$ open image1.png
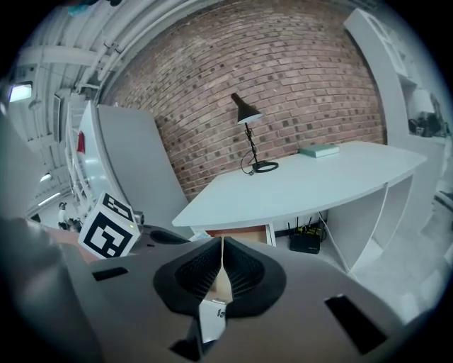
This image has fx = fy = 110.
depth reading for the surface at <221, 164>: 83.5 cm.
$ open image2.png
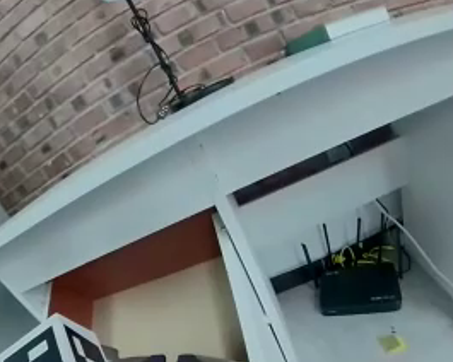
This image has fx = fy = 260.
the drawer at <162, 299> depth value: 34.1 cm.
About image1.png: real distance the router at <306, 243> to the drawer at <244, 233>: 64.5 cm.
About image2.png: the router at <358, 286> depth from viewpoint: 74.3 cm.
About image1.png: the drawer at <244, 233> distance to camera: 46.1 cm.
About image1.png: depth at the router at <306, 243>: 67.4 cm.
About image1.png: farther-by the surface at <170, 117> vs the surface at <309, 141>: 13.7 cm.
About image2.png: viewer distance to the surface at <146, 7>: 63.3 cm.
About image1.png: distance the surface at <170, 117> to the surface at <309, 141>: 110.7 cm.
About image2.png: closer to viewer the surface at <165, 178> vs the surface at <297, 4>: The surface at <165, 178>.
